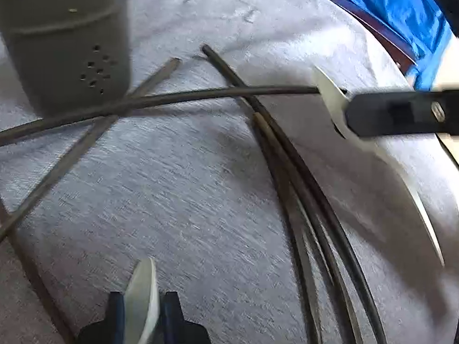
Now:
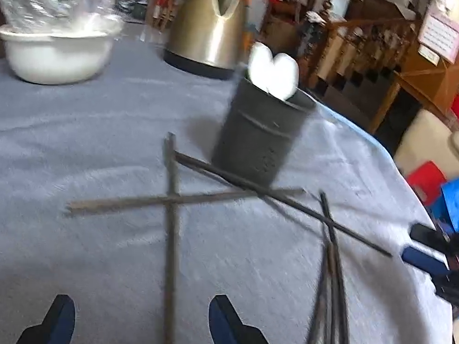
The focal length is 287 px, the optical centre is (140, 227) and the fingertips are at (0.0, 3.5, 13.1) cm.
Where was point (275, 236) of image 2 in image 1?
[176, 155]
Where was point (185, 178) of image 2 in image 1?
[11, 170]
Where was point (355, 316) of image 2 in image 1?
[341, 197]
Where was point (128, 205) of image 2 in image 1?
out of view
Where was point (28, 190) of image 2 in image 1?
out of view
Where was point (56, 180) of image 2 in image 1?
out of view
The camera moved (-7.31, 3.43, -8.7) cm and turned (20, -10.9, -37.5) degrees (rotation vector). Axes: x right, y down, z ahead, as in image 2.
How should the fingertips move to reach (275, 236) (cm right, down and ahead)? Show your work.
In image 1: (176, 155)
Lens distortion: significant, but it mostly cancels in the depth
With the camera's turn undone = (176, 155) rotated by (-20, 10.9, 37.5) degrees = (236, 305)
Parallax in y = 305 - 236 = 69 px
Pixels from centre = 305 - 227 = 78 px
Depth = (focal length * move down - pixels from centre * move ahead) / parallax = (287 * 3.43 - 78 * (-8.7)) / 69 = (984.41 - (-678.6)) / 69 = 1663.01 / 69 = 24.1 cm
Right of the camera: about 12.3 cm
Down from the camera: about 0.8 cm
Offset = (right, down, depth) - fingertips = (12.3, 0.8, 24.1) - (0.0, 3.5, 13.1) = (12.3, -2.7, 11.0) cm
Between the fingers? no
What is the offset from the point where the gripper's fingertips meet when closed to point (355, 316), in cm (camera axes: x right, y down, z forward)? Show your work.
In image 1: (341, 197)
Lens distortion: significant, but it mostly cancels in the depth
With the camera's turn undone = (341, 197) rotated by (-20, 10.9, 37.5) degrees = (396, 490)
Parallax in y = 490 - 316 = 174 px
Pixels from centre = 490 - 227 = 263 px
Depth = (focal length * move down - pixels from centre * move ahead) / parallax = (287 * 3.43 - 263 * (-8.7)) / 174 = (984.41 - (-2288.1)) / 174 = 3272.51 / 174 = 18.8 cm
Right of the camera: about 18.7 cm
Down from the camera: about 7.7 cm
Offset = (right, down, depth) - fingertips = (18.7, 7.7, 18.8) - (0.0, 3.5, 13.1) = (18.7, 4.2, 5.7) cm
Between the fingers? no
